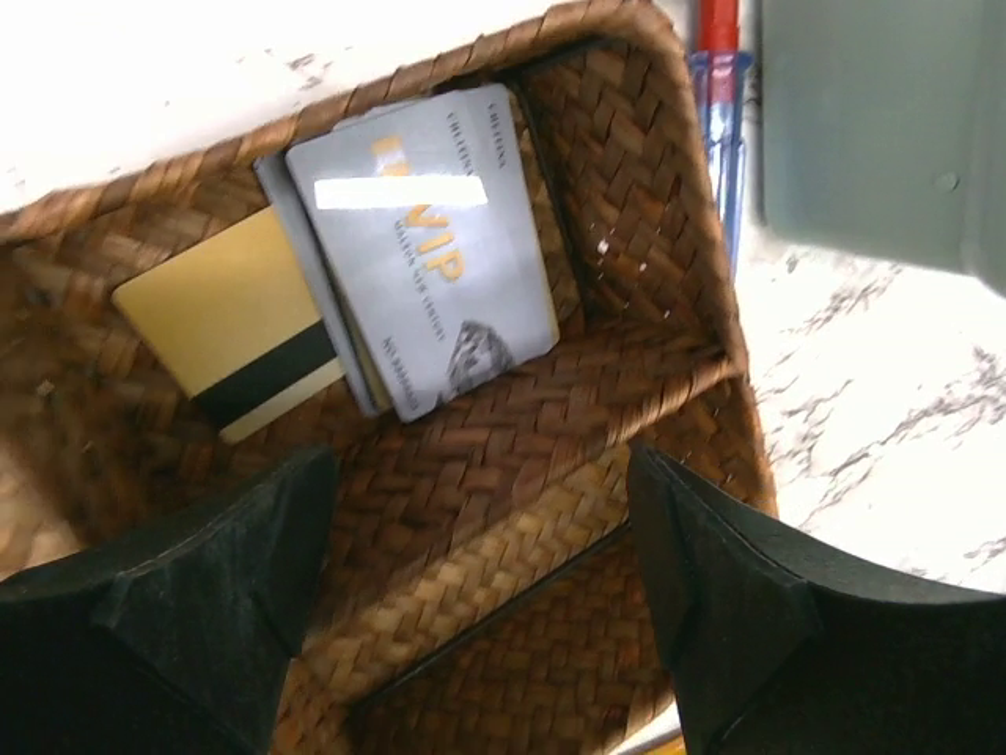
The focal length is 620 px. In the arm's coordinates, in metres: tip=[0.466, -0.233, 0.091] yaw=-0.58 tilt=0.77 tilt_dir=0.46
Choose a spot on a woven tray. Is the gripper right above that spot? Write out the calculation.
Woven tray: at (466, 502)
Spot straight below the gripper: (421, 418)
Error right in the image ≈ -0.002 m
Error up in the image ≈ -0.012 m
Image right, in the arm's axes = (cos(yaw), sin(yaw)) = (cos(-0.58), sin(-0.58)) = (0.836, -0.548)
Image up, in the arm's axes = (-sin(yaw), cos(yaw)) = (0.548, 0.836)
Move = error right · image right + error up · image up = -0.002 · (0.836, -0.548) + (-0.012) · (0.548, 0.836) = (-0.008, -0.009) m
Target = tip + move = (0.466, -0.233) + (-0.008, -0.009) = (0.458, -0.242) m
Length of the move = √((-0.008)² + (-0.009)²) = 0.012 m
Lined up (within 0.02 m)? 0.012 < 0.02, so yes
